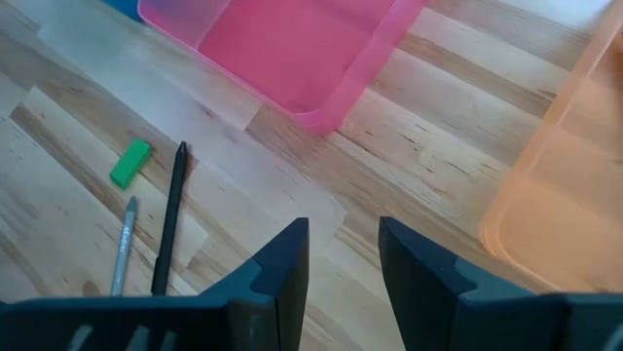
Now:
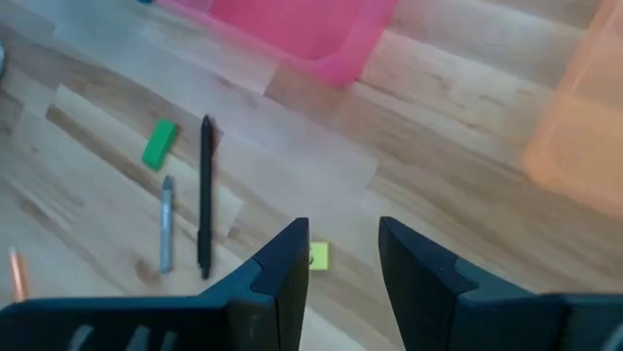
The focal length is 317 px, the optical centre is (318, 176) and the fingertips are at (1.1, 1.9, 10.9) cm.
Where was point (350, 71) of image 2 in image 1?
[331, 123]
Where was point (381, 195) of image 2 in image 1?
[346, 246]
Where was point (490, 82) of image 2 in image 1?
[457, 152]
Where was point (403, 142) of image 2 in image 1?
[373, 197]
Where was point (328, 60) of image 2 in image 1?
[312, 114]
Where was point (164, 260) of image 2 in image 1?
[116, 284]
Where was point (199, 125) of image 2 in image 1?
[175, 150]
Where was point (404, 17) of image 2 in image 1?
[386, 79]
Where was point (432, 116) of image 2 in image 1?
[402, 176]
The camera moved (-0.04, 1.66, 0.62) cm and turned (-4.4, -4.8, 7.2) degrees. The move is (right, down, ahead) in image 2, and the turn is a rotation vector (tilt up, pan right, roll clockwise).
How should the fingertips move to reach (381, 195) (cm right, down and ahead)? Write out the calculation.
Same point in image 1: (346, 246)
Lens distortion: small
With the camera's turn undone = (346, 246) rotated by (4.4, 4.8, -7.2) degrees = (379, 216)
Disparity in y = 216 - 195 = 21 px
Pixels from centre = 216 - 176 = 40 px
Depth = (focal length · move down - pixels from centre · move ahead) / disparity = (317 · 1.66 - 40 · 0.62) / 21 = (526.22 - 24.8) / 21 = 501.42 / 21 = 23.9 cm
Right of the camera = (x - centre x) · depth / focal length = (381 - 318) · 23.9 / 317 = 4.7 cm
Down from the camera = (y - centre y) · depth / focal length = (195 - 176) · 23.9 / 317 = 1.4 cm
Offset = (right, down, depth) - fingertips = (4.7, 1.4, 23.9) - (1.1, 1.9, 10.9) = (3.6, -0.5, 13.0) cm
Would closing now pinch that exact spot? no
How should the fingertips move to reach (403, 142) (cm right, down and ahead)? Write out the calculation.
Same point in image 1: (373, 197)
Lens distortion: small
With the camera's turn undone = (373, 197) rotated by (4.4, 4.8, -7.2) degrees = (401, 164)
Disparity in y = 164 - 142 = 22 px
Pixels from centre = 164 - 176 = -12 px
Depth = (focal length · move down - pixels from centre · move ahead) / disparity = (317 · 1.66 - (-12) · 0.62) / 22 = (526.22 - (-7.44)) / 22 = 533.66 / 22 = 24.3 cm
Right of the camera = (x - centre x) · depth / focal length = (403 - 318) · 24.3 / 317 = 6.5 cm
Down from the camera = (y - centre y) · depth / focal length = (142 - 176) · 24.3 / 317 = -2.6 cm
Offset = (right, down, depth) - fingertips = (6.5, -2.6, 24.3) - (1.1, 1.9, 10.9) = (5.4, -4.5, 13.4) cm
Would closing now pinch that exact spot? no
